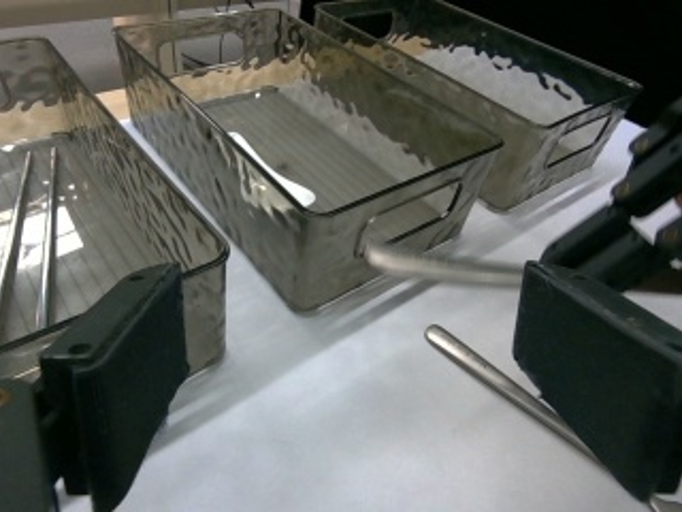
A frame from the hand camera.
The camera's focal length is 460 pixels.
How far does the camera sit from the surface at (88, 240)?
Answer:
Estimated at 28.3 centimetres.
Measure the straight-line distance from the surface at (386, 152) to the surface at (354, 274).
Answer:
Somewhere around 14.3 centimetres.
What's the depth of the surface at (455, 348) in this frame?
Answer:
The surface at (455, 348) sits about 26.7 centimetres away.
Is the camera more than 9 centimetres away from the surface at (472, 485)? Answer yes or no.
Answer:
Yes
